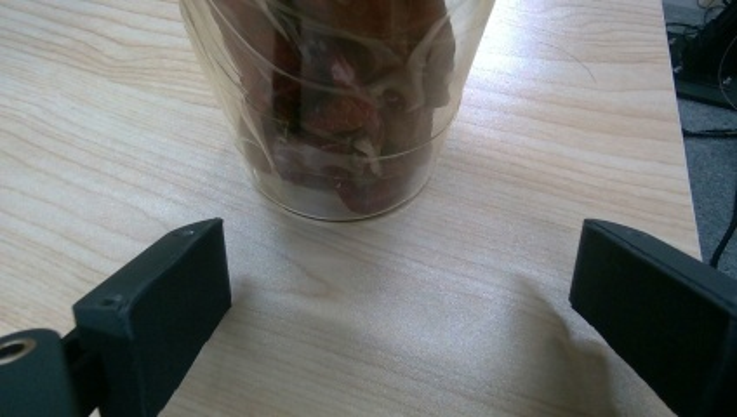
Query: Tell me the distance from the camera to the jar near [334, 105]. Report lengths in centimetres.
Result: approx. 7.1cm
Query: What is the depth value of point [477, 247]? Report lengths in centimetres.
Result: approx. 11.0cm
Query: Between point [419, 171] and point [197, 226], what's closest to the camera?
Result: point [197, 226]
Query: Range to point [407, 218]? Report lengths in centimetres.
Result: approx. 11.4cm
Query: Pick the nearer of point [367, 337] and point [348, 89].
Result: point [348, 89]
Query: Could you estimate how far point [729, 237] is from the camera? Report lengths in centimetres.
Result: approx. 87.4cm
Query: Length of the straight line joining the jar near [334, 105] and point [419, 171]? Report lengths in centimetres.
Result: approx. 4.2cm
